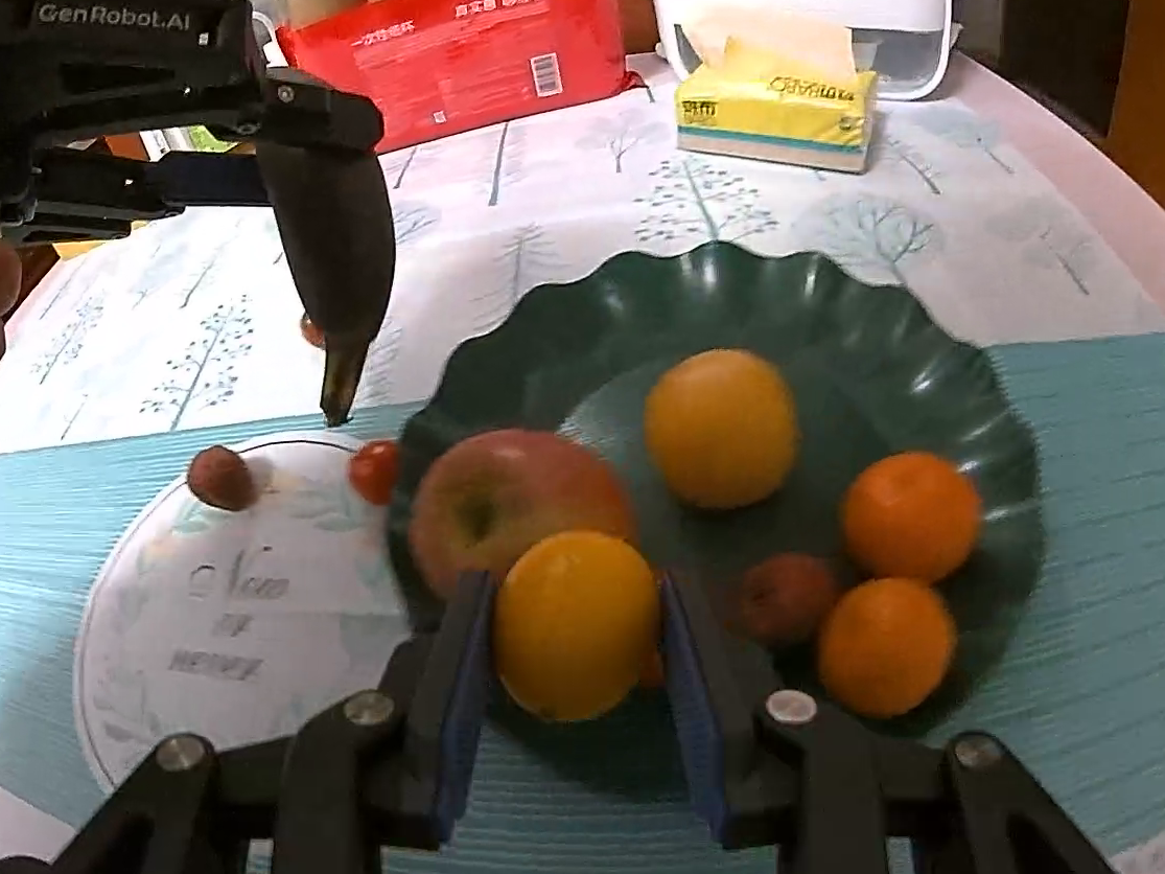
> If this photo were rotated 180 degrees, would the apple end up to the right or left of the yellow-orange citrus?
right
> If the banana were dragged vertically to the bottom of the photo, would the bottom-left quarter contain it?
yes
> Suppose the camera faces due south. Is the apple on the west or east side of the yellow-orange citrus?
east
